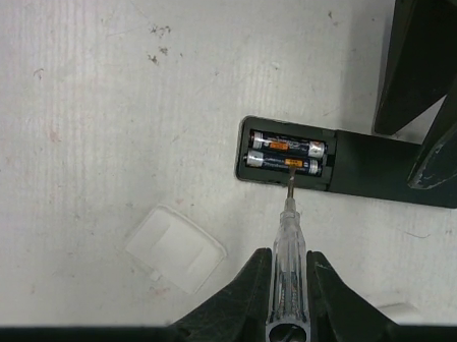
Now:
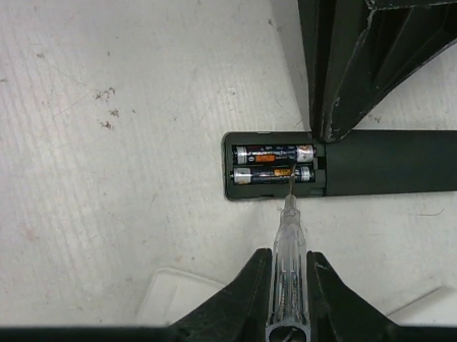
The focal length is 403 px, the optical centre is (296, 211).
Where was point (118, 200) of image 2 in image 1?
[142, 130]
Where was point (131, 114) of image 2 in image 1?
[178, 57]
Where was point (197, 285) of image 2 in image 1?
[189, 230]
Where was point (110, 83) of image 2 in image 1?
[168, 22]
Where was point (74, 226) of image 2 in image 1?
[95, 141]
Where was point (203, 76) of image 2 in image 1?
[253, 44]
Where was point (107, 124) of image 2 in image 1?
[154, 58]
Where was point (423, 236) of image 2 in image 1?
[404, 253]
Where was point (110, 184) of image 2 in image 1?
[139, 114]
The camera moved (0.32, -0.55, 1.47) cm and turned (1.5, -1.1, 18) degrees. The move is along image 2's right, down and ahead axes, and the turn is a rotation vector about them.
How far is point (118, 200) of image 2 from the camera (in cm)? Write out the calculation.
Match in image 1: (142, 130)
Lens distortion: small
Without the rotation = (142, 130) rotated by (-1.5, 1.1, -18) degrees = (136, 191)
Disparity in x = 136 - 118 = 18 px
Pixels from centre = 136 - 296 = -160 px
Depth = (focal length * move right - pixels from centre * move ahead) / disparity = (403 * 0.32 - (-160) * 1.47) / 18 = (128.96 - (-235.2)) / 18 = 364.16 / 18 = 20.2 cm
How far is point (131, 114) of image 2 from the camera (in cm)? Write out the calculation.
Match in image 1: (178, 57)
Lens distortion: small
Without the rotation = (178, 57) rotated by (-1.5, 1.1, -18) degrees = (148, 112)
Disparity in x = 148 - 131 = 17 px
Pixels from centre = 148 - 296 = -148 px
Depth = (focal length * move right - pixels from centre * move ahead) / disparity = (403 * 0.32 - (-148) * 1.47) / 17 = (128.96 - (-217.56)) / 17 = 346.52 / 17 = 20.4 cm
